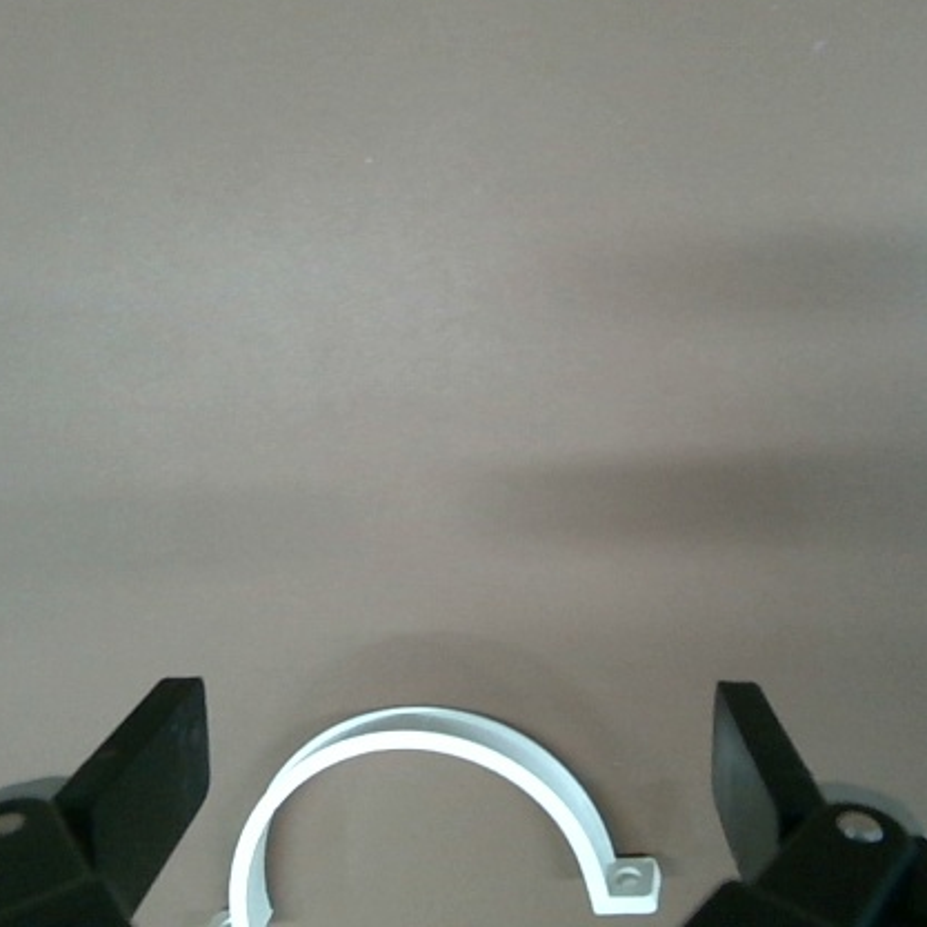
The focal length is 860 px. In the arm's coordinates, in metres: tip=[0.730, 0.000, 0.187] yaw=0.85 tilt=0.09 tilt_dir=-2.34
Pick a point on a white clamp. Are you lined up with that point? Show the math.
White clamp: pixel (414, 741)
Where the gripper would land: (530, 516)
Error right in the image ≈ -0.046 m
Error up in the image ≈ -0.088 m
Image right, in the arm's axes = (cos(yaw), sin(yaw)) = (cos(0.85), sin(0.85)) = (0.660, 0.751)
Image up, in the arm's axes = (-sin(yaw), cos(yaw)) = (-0.751, 0.660)
Move = error right × image right + error up × image up = -0.046 × (0.660, 0.751) + (-0.088) × (-0.751, 0.660) = (0.036, -0.093) m
Goal = tip + move = (0.730, 0.000) + (0.036, -0.093) = (0.766, -0.093) m
Distance to move = √(0.036² + (-0.093)²) = 0.100 m
Lined up (within 0.02 m)? 0.100 ≥ 0.02, so no
